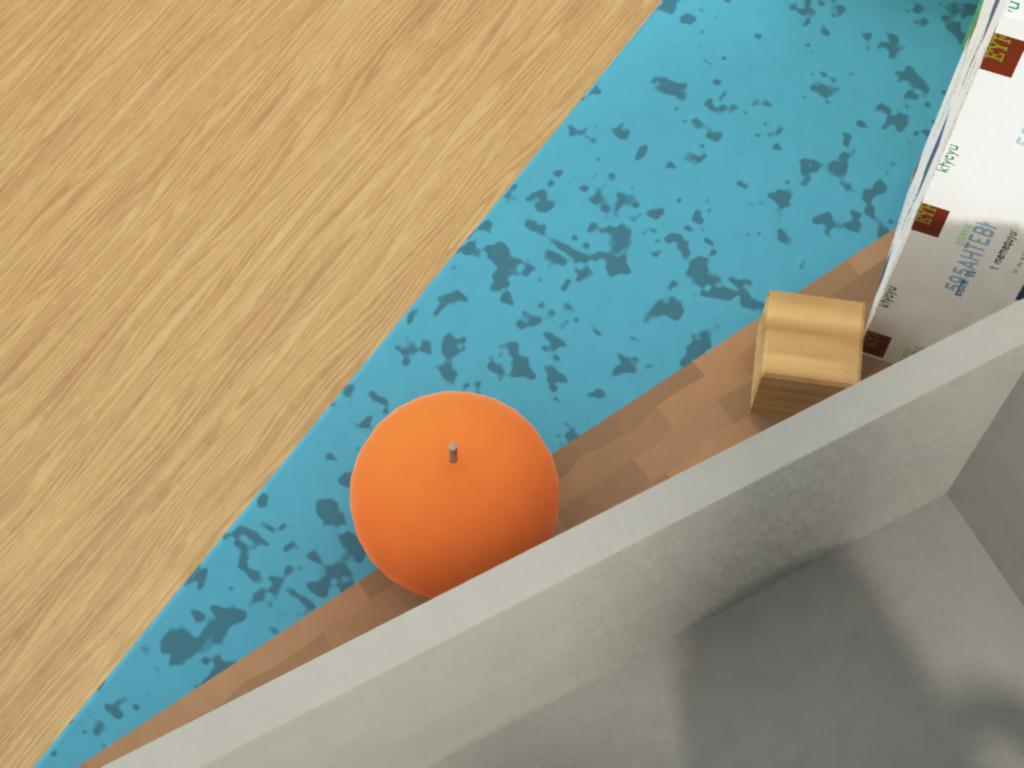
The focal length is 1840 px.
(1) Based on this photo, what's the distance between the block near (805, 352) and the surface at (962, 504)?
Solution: It's about 0.069 meters.
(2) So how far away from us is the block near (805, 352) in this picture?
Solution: About 0.569 meters.
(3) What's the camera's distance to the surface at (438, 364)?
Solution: Around 0.602 meters.
